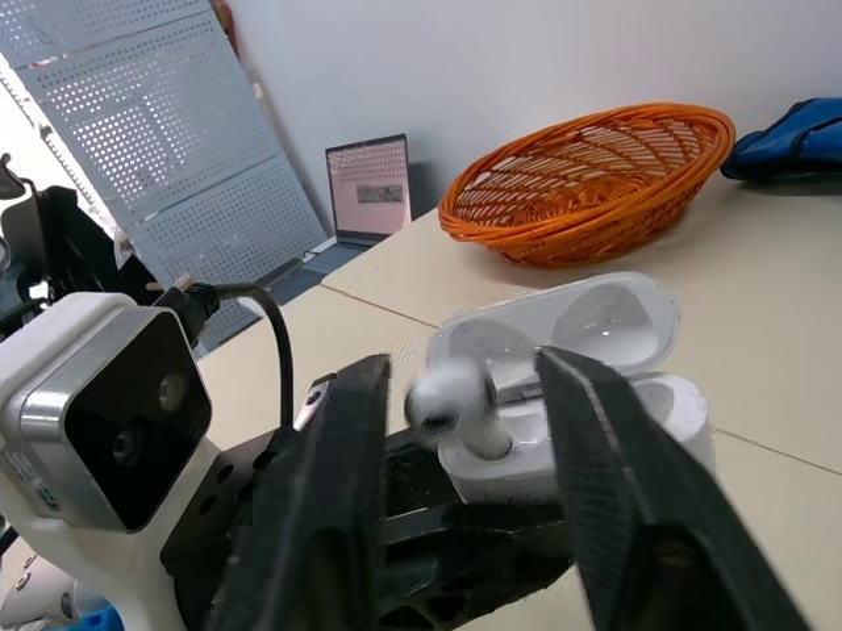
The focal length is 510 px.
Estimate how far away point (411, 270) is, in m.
0.653
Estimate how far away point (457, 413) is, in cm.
9.9
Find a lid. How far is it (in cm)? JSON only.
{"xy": [619, 318], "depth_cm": 11.4}
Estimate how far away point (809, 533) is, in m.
0.234
